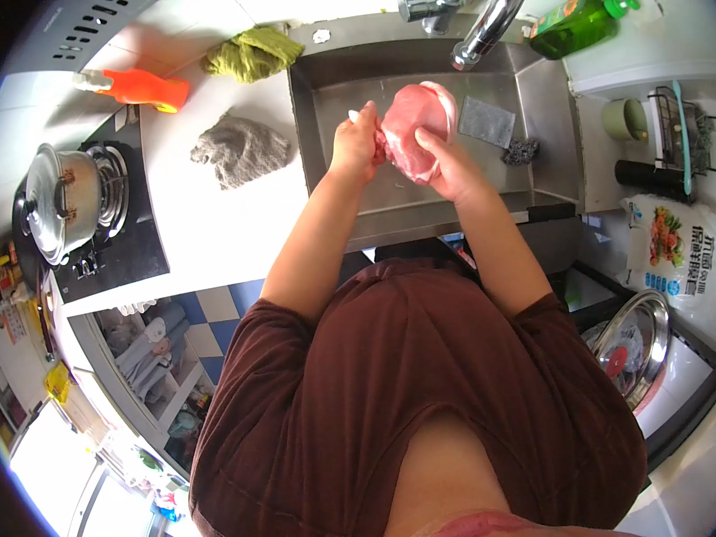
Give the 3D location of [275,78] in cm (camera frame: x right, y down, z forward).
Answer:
(-15.3, -32.6, 38.1)

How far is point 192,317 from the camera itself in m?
1.359

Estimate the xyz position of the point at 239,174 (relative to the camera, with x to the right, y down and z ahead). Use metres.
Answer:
(-0.205, -0.157, 0.420)

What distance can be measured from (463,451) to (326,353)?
14.3 centimetres

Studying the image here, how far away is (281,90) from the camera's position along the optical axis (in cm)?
38.9

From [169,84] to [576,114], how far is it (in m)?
0.839

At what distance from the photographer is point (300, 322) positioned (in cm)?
32.4

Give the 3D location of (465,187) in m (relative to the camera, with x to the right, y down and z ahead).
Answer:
(0.140, -0.107, 0.334)

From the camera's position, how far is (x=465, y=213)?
35.1 centimetres

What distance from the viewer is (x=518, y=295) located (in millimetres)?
317

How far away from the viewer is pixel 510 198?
71.5 cm

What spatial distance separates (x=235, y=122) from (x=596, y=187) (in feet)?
2.439

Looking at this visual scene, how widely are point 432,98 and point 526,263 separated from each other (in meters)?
0.248

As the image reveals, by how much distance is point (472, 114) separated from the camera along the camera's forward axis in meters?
0.558

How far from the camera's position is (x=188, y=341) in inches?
55.85

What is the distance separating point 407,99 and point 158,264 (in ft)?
1.924

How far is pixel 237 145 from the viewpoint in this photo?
40.1 cm
